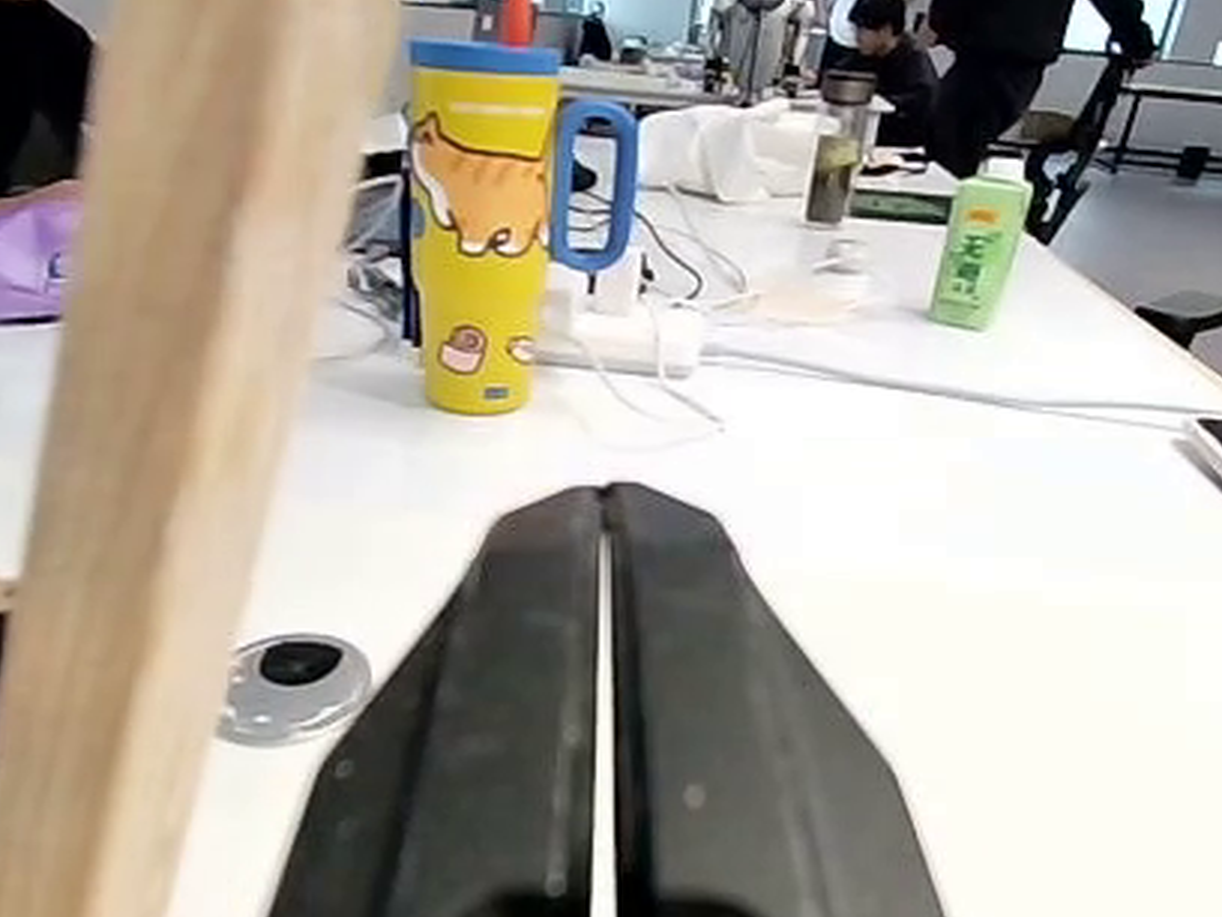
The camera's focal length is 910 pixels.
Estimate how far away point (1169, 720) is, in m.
0.316
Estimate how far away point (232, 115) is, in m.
0.089
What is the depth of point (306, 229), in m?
0.102
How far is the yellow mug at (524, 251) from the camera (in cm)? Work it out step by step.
Actual span ≈ 18.0 cm
Endpoints: (524, 49), (524, 403)
Apparent span = 403 - 49 = 354 px
Depth = focal length · actual span / apparent span = 910 · 18.0 / 354 = 46.3 cm
